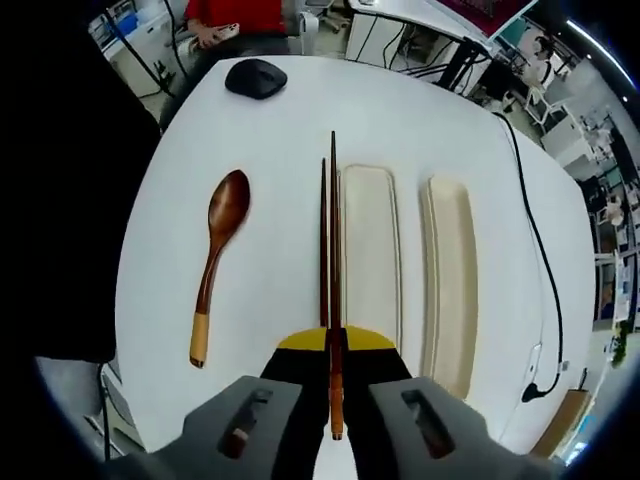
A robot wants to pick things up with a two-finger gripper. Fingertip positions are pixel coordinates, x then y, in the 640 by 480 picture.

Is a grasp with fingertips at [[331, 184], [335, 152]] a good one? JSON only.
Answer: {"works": false, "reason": "too_narrow"}

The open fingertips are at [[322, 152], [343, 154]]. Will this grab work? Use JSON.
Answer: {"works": true}

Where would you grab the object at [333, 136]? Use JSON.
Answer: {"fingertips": [[319, 160], [346, 162]]}

